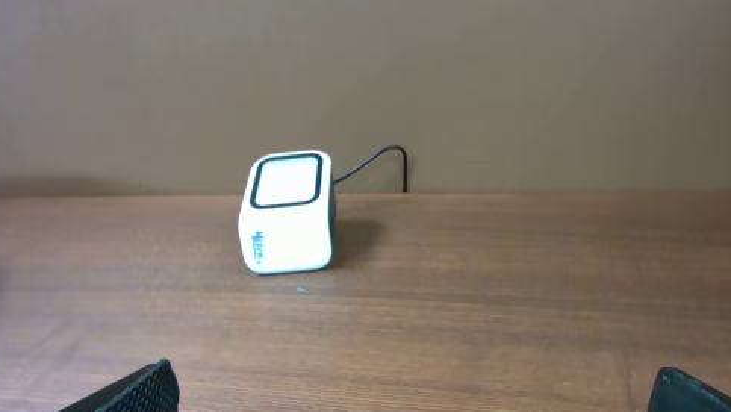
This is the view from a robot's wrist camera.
Query: Say whether the arm needs to shift left or right to align with the white rounded-square barcode scanner.
Result: left
Query: How far must I push the gripper forward so the fingertips line up with the white rounded-square barcode scanner, in centimeters?
Result: 36.5 centimetres
